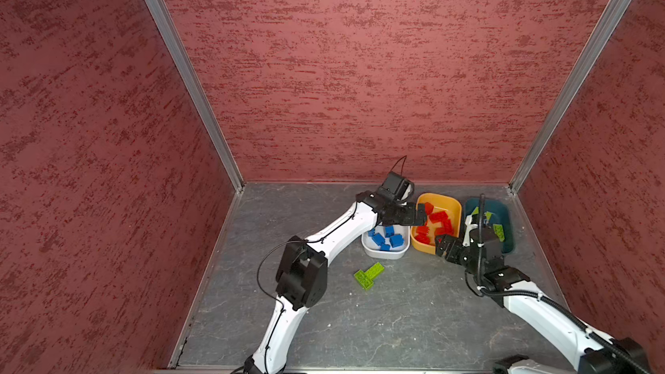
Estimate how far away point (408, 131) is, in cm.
106.5
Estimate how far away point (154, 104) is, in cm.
77.6
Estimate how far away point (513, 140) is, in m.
1.105
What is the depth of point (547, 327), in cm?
50.9
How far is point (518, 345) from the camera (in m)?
0.836
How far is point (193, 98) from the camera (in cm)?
94.5
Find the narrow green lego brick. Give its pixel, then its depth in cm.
(363, 279), 94.6 cm
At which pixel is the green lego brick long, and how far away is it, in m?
(374, 271), 0.963 m
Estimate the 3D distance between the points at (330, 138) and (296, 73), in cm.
25.5
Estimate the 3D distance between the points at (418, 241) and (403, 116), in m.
0.438
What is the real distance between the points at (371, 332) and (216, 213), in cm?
72.6
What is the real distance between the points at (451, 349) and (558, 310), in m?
0.394
